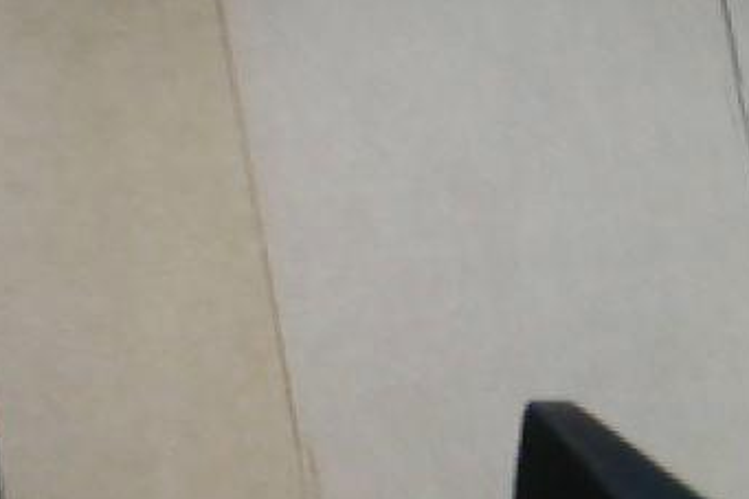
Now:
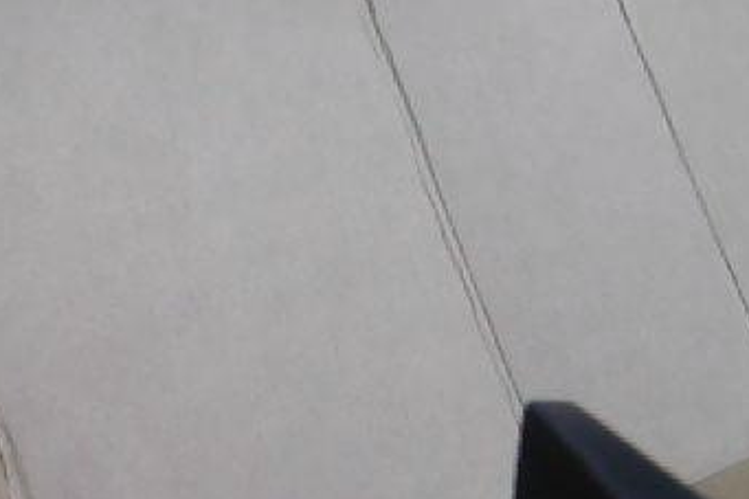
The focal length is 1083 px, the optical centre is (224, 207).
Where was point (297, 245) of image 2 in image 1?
[620, 319]
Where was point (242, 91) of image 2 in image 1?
[589, 148]
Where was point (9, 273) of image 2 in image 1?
[334, 304]
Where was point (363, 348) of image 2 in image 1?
[671, 439]
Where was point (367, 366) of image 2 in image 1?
[673, 458]
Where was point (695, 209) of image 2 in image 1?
out of view
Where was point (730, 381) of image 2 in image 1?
out of view
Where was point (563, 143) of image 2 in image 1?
out of view
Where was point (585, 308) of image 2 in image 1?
out of view
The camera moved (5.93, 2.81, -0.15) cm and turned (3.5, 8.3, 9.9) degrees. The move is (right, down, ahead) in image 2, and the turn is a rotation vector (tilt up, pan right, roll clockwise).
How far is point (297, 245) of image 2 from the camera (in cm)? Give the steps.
In image 1: (620, 319)
Lens distortion: small
Corrected for the turn = (620, 319) rotated by (-3.5, -8.3, -9.9) degrees = (471, 326)
Shift in x = 471 - 297 = 174 px
Pixels from centre = 471 - 224 = 247 px
Depth = (focal length * move right - pixels from centre * move ahead) / shift = (1083 * 5.93 - 247 * (-0.15)) / 174 = (6422.19 - (-37.05)) / 174 = 6459.24 / 174 = 37.1 cm
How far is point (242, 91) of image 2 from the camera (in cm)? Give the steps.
In image 1: (589, 148)
Lens distortion: small
Corrected for the turn = (589, 148) rotated by (-3.5, -8.3, -9.9) degrees = (412, 169)
Shift in x = 412 - 242 = 170 px
Pixels from centre = 412 - 224 = 188 px
Depth = (focal length * move right - pixels from centre * move ahead) / shift = (1083 * 5.93 - 188 * (-0.15)) / 170 = (6422.19 - (-28.2)) / 170 = 6450.39 / 170 = 37.9 cm
